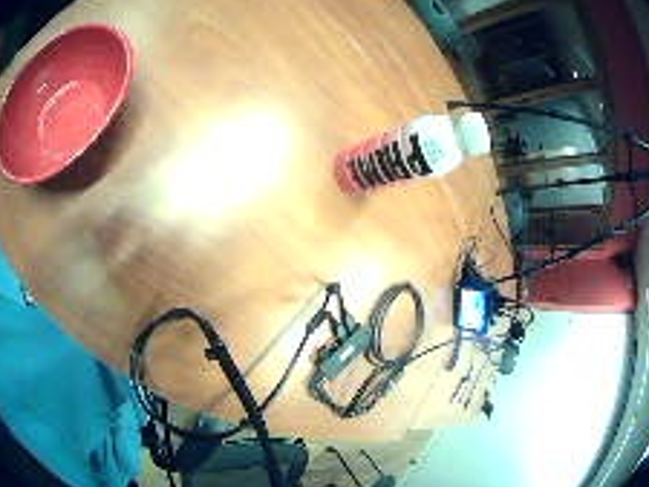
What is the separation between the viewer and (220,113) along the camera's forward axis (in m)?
0.199

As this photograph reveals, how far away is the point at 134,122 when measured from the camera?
14.7cm

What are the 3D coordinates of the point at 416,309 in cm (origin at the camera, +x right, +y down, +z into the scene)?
(18.0, 13.1, 40.0)

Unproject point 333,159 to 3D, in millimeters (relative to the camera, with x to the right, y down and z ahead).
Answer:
(12, -114, 284)

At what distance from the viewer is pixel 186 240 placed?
18.9cm

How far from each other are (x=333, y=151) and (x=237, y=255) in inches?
7.30

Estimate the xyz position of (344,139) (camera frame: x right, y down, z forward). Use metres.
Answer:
(0.030, -0.150, 0.294)

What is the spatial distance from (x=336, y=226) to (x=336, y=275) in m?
0.065

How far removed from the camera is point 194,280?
7.63 inches

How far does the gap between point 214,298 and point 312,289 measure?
115 millimetres

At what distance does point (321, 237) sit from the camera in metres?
0.274

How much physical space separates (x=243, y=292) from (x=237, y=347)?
0.063m

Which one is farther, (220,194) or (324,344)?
(324,344)

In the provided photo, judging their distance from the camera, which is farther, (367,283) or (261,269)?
(367,283)

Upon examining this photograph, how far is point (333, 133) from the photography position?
0.283m

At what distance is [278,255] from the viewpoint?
0.795ft

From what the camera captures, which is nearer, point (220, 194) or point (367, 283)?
point (220, 194)

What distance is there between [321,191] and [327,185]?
0.041 feet

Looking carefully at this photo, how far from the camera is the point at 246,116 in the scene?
0.710 ft

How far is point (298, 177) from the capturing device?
0.256 m

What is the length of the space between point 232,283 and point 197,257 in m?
0.044
